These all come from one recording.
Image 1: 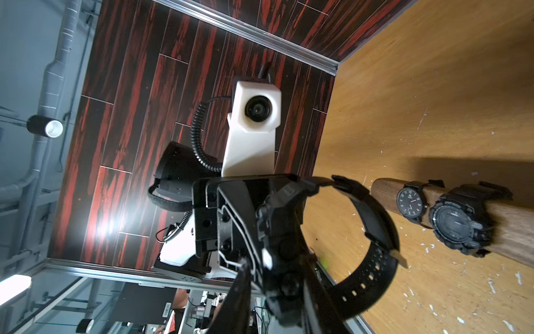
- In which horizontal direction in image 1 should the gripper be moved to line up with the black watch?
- right
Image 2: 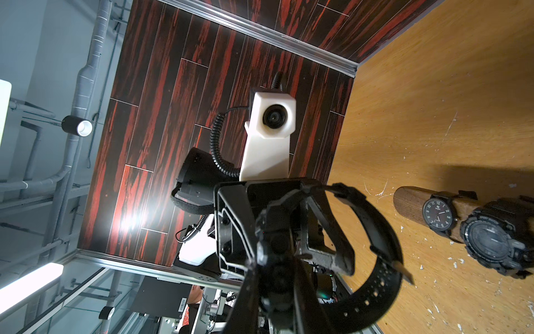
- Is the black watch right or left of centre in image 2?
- right
